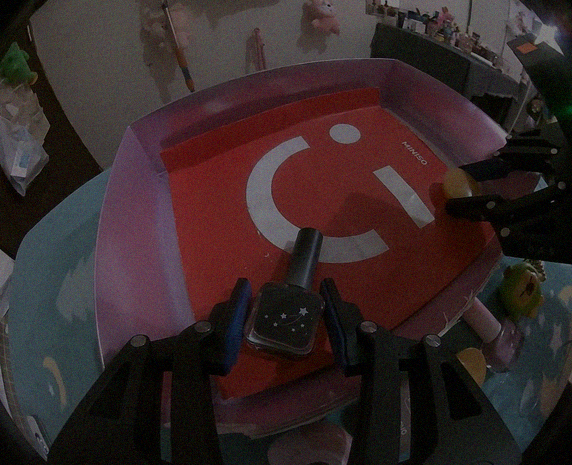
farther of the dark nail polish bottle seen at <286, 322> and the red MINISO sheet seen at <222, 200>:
The red MINISO sheet.
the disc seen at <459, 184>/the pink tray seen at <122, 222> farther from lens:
The disc.
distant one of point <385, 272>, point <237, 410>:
Point <385, 272>.
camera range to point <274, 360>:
108 mm.
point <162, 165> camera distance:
187 mm.
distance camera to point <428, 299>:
116 mm.
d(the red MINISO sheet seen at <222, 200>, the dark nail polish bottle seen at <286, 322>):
114 mm.
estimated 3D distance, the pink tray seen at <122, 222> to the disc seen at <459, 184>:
247 mm.
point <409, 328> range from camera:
109 mm.
